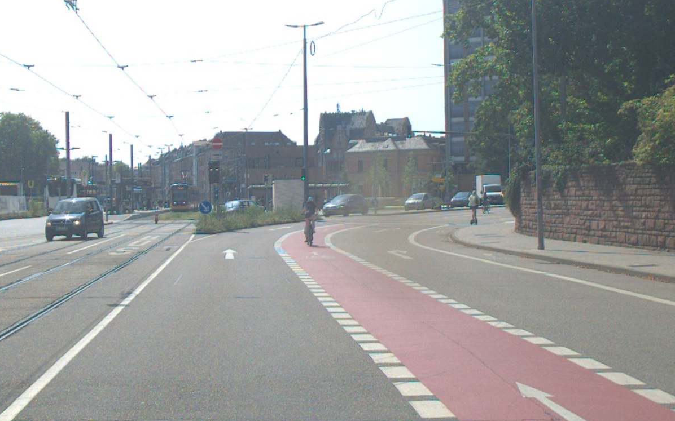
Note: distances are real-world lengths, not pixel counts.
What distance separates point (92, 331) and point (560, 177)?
77.5ft

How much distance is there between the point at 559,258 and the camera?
78.2ft

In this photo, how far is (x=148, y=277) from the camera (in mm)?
18361

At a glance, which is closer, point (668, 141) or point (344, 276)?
point (344, 276)

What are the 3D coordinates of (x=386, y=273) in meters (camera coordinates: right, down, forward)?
(1.02, 1.27, 19.41)

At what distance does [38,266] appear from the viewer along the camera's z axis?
21.6m

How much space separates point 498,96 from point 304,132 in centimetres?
1409

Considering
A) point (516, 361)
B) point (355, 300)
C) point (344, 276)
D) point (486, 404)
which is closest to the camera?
point (486, 404)

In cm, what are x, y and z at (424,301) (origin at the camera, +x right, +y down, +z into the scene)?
(133, 133, 1413)

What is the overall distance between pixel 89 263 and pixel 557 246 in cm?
1403

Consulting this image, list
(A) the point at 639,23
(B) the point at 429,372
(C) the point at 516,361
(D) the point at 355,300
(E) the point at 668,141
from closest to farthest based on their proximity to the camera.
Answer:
(B) the point at 429,372
(C) the point at 516,361
(D) the point at 355,300
(E) the point at 668,141
(A) the point at 639,23

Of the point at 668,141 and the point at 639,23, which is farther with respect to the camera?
the point at 639,23

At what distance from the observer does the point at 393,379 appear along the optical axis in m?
7.80

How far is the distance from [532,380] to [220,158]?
127ft

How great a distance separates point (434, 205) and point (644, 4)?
1897 inches

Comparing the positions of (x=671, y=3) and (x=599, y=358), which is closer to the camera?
(x=599, y=358)

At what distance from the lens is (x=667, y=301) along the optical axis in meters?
14.2

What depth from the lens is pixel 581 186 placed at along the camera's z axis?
30.2 m

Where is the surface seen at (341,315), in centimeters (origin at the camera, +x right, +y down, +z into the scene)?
(5, 135, 1229)

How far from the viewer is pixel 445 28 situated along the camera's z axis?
51.3 m

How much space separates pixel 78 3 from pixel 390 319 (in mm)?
11146

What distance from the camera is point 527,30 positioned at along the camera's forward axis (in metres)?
32.4

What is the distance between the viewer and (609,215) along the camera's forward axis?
28137 millimetres
